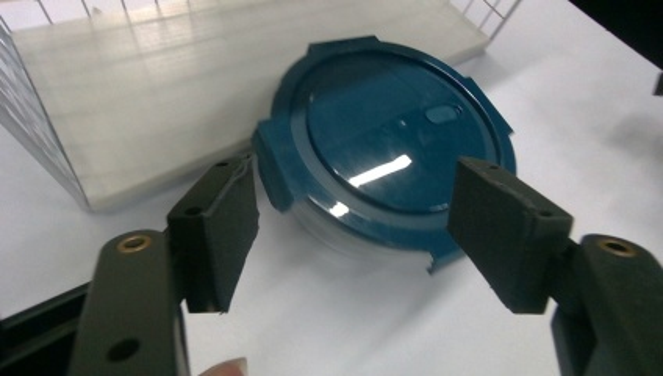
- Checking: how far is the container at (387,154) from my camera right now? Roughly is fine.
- It's about 0.18 m away.
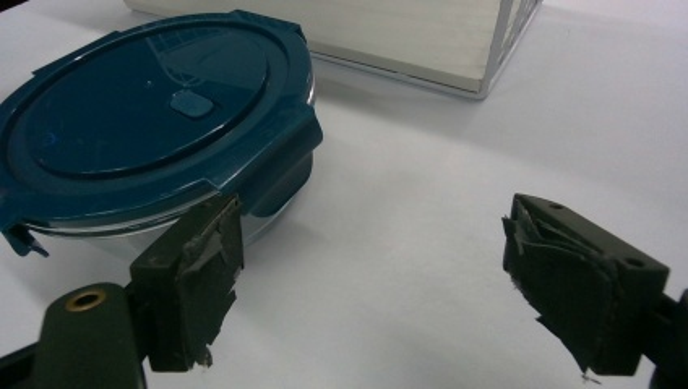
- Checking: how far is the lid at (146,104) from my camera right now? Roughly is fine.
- It's about 0.15 m away.
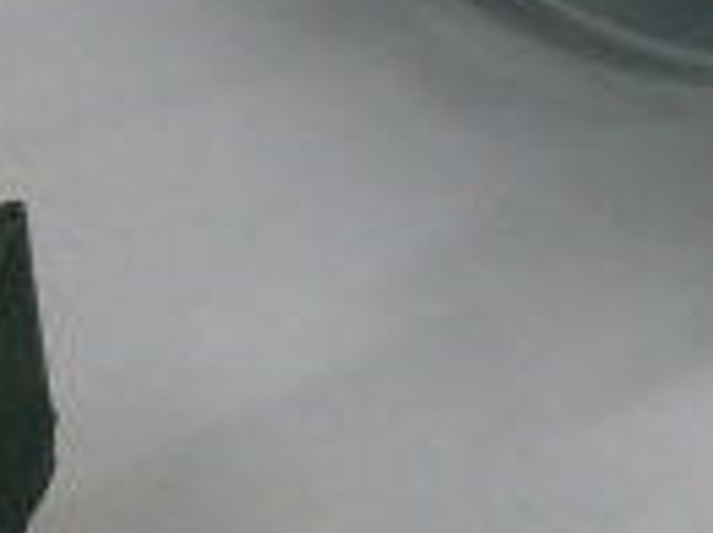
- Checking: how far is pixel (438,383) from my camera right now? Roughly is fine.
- It's about 0.15 m away.
